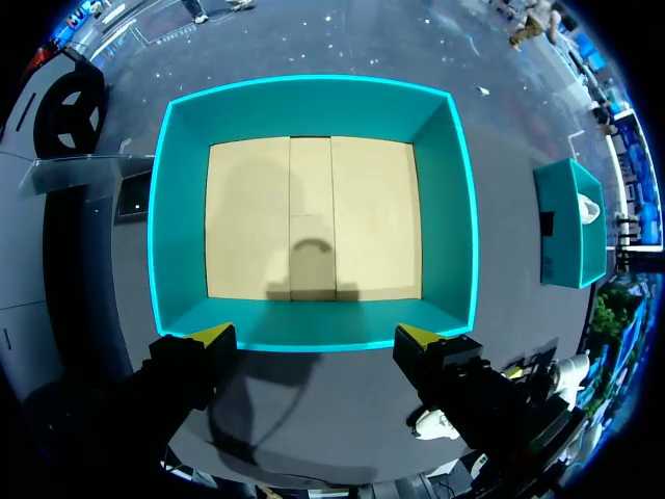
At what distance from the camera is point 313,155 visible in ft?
1.079

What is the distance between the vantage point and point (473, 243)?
20.5 cm

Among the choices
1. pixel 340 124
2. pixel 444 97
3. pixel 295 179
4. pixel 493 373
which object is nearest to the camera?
pixel 493 373

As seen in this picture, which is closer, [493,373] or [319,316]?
[493,373]

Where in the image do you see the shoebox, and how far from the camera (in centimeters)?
[313,99], 23.3 centimeters

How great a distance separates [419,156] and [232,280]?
14.42 inches

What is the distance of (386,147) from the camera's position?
333 millimetres

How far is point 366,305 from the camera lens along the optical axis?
31.3 cm

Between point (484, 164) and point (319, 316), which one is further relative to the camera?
point (484, 164)

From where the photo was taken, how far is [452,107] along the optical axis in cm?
20.1

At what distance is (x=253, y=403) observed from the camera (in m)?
0.336

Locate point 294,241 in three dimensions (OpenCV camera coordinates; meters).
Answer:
(-0.046, -0.011, 0.331)

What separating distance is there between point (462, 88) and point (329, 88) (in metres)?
0.388

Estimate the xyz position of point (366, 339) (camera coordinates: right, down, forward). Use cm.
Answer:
(4.2, 9.3, 20.9)

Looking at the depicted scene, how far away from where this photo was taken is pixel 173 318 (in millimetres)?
221

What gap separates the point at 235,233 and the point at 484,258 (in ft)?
1.497

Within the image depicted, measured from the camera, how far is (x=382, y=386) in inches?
13.59

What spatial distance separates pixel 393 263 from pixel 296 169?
21.2 cm
